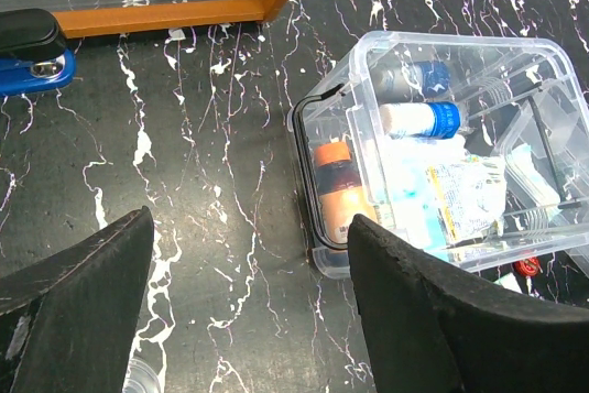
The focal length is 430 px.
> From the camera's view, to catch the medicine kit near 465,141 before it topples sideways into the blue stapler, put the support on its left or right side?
left
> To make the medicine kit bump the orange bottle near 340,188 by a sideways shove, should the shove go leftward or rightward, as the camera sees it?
leftward
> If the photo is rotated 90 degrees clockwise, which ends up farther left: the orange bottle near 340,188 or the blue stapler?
the orange bottle
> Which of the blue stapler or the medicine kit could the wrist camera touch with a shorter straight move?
the blue stapler
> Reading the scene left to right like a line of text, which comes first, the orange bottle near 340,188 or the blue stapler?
the blue stapler
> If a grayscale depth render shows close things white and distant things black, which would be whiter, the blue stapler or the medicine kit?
the blue stapler
